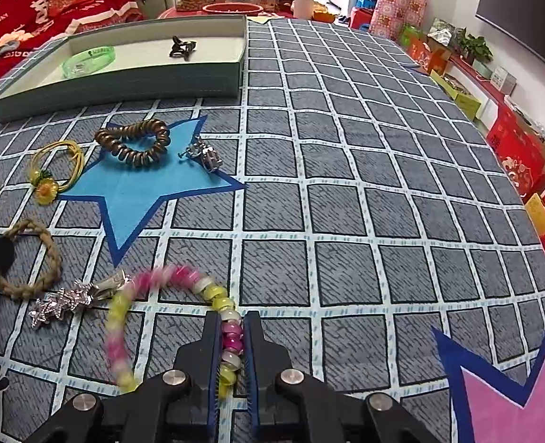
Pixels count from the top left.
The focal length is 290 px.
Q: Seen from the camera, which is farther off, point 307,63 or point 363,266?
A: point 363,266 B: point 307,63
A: B: point 307,63
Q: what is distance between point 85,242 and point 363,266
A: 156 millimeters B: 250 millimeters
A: A: 156 millimeters
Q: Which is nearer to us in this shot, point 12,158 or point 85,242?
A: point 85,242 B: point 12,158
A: A: point 85,242
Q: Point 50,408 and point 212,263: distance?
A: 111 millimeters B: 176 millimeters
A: A: 111 millimeters
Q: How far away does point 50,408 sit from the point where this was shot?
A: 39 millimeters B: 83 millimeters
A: B: 83 millimeters
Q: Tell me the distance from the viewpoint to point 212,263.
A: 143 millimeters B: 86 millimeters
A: A: 143 millimeters
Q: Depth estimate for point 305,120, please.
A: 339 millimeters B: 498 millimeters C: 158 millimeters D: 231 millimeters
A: D: 231 millimeters
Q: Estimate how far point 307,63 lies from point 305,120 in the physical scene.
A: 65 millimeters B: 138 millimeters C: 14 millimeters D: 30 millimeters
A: B: 138 millimeters
